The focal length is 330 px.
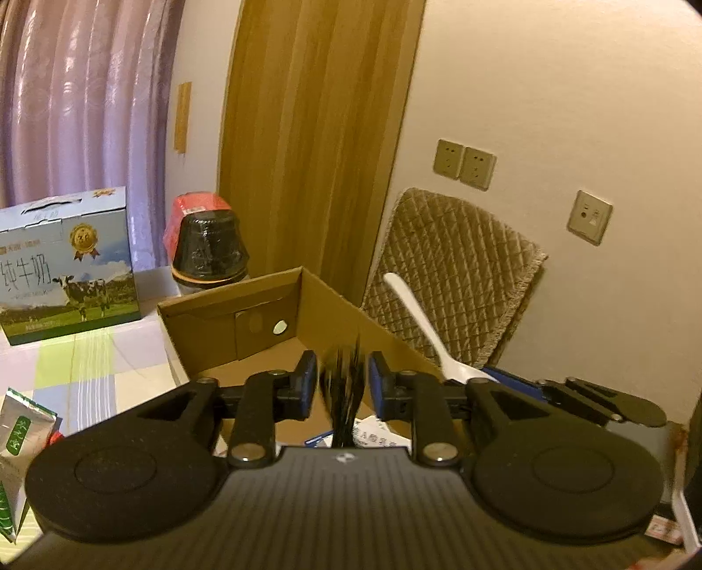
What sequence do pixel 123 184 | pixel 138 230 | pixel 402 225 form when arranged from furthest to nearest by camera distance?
pixel 138 230, pixel 123 184, pixel 402 225

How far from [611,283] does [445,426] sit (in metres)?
0.681

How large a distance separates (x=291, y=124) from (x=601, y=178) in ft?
2.190

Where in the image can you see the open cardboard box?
(272,316)

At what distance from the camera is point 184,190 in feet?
2.920

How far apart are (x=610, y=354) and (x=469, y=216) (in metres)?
0.458

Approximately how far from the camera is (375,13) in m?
0.612

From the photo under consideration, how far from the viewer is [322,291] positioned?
43.7 cm

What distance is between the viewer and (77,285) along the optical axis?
1.232ft

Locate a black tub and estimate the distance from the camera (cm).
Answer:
(208,245), 45.3 cm

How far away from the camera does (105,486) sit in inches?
1.55

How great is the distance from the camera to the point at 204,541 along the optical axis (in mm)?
35

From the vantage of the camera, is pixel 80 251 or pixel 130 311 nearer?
pixel 80 251

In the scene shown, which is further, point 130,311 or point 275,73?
point 275,73

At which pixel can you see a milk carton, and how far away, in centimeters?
(66, 262), 35.0 centimeters

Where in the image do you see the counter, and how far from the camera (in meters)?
[101, 364], 0.374 meters

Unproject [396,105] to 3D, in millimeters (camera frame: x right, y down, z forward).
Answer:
(141, -477, 804)

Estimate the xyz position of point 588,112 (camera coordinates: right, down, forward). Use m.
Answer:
(0.493, -0.336, 0.463)

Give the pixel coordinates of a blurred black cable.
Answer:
[345, 394]

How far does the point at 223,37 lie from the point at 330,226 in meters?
0.564

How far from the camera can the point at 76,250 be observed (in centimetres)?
35.5

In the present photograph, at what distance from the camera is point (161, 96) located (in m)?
1.014
